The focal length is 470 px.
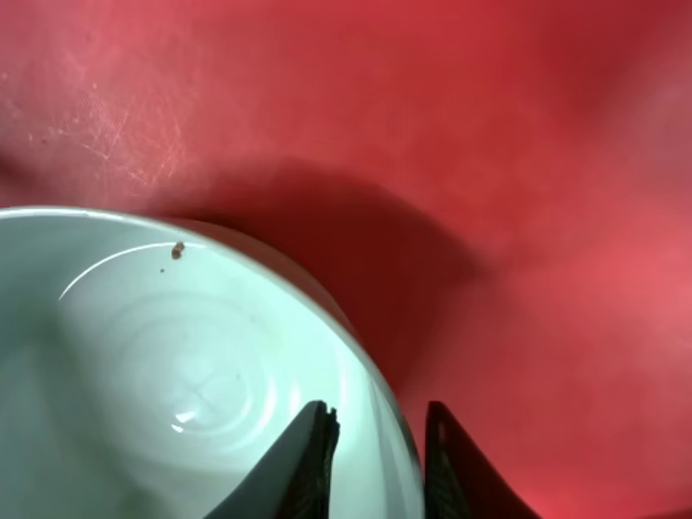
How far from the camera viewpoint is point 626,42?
0.105m

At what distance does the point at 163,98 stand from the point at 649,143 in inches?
4.69

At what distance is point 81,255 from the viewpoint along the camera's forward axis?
11.9 centimetres

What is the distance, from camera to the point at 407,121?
0.113m

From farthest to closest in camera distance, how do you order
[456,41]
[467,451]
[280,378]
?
[280,378] > [456,41] > [467,451]

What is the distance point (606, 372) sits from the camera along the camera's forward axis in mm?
129

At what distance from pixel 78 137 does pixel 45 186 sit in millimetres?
16

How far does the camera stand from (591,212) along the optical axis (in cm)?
11.6

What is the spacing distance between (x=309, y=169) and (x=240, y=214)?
0.069 feet

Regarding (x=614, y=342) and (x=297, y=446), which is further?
(x=614, y=342)

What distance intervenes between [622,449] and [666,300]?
0.049 m

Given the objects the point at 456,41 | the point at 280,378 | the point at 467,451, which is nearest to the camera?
the point at 467,451

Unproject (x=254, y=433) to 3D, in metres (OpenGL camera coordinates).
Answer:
(-0.026, -0.050, -0.136)

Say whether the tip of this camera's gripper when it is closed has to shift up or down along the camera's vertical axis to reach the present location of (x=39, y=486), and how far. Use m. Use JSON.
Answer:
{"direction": "down", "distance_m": 0.027}

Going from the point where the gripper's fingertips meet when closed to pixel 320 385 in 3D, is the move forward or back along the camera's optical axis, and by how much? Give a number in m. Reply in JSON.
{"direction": "forward", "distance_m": 0.034}

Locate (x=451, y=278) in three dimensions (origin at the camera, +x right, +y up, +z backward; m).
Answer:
(0.028, -0.005, -0.123)

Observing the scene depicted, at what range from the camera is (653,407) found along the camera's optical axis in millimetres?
132

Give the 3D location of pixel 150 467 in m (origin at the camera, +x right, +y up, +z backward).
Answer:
(-0.058, -0.062, -0.142)

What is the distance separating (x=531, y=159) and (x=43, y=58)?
11.8 centimetres

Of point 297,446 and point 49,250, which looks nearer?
point 297,446

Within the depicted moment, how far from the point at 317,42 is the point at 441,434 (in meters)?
0.088

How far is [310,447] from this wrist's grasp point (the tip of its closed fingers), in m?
0.024

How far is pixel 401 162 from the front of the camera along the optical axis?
0.115 m

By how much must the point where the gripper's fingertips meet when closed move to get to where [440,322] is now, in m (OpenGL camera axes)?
(0.020, 0.017, -0.032)

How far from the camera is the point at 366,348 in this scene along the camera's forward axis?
0.127 metres

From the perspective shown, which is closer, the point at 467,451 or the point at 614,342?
the point at 467,451

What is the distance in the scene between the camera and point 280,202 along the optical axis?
120mm
